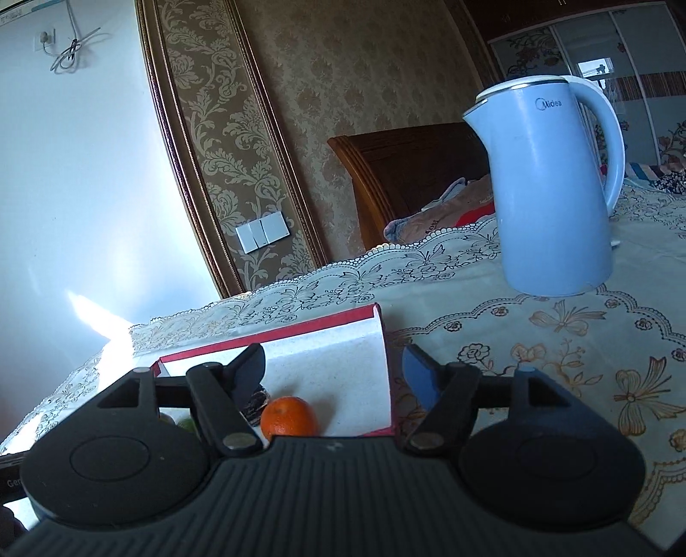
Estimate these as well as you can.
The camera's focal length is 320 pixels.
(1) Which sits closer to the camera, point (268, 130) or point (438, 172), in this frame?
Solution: Point (268, 130)
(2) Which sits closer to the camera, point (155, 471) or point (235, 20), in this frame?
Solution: Point (155, 471)
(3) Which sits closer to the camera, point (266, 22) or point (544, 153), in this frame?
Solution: Point (544, 153)
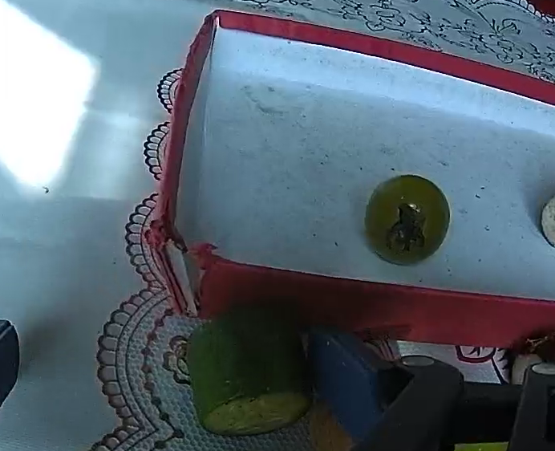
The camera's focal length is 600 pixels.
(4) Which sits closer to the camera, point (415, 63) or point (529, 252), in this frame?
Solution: Point (529, 252)
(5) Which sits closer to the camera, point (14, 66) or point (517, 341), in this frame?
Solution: Point (517, 341)
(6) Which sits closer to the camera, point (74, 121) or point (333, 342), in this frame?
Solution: Point (333, 342)
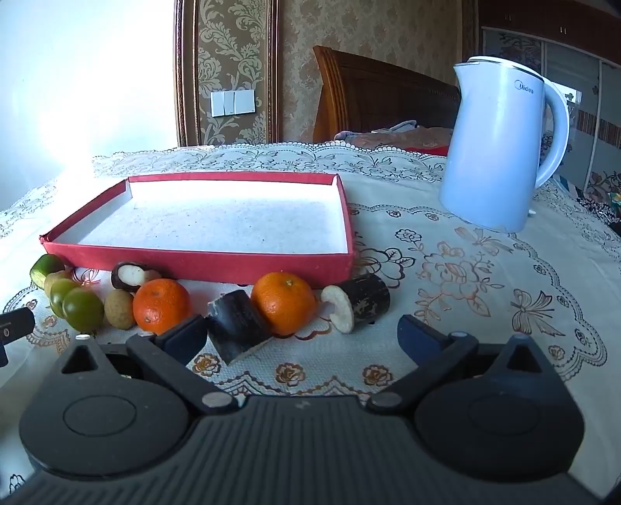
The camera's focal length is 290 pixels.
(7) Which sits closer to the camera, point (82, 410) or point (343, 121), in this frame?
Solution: Point (82, 410)
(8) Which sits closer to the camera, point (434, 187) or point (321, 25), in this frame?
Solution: Point (434, 187)
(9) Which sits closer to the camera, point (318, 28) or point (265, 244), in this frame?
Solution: Point (265, 244)
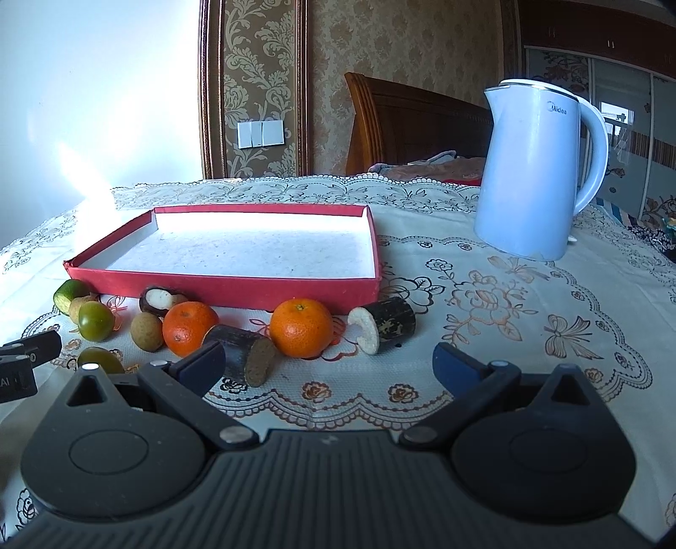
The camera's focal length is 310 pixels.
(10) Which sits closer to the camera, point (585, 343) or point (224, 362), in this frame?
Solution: Point (224, 362)
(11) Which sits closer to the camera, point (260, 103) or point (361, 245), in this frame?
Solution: Point (361, 245)
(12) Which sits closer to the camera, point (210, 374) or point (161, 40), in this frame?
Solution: Point (210, 374)
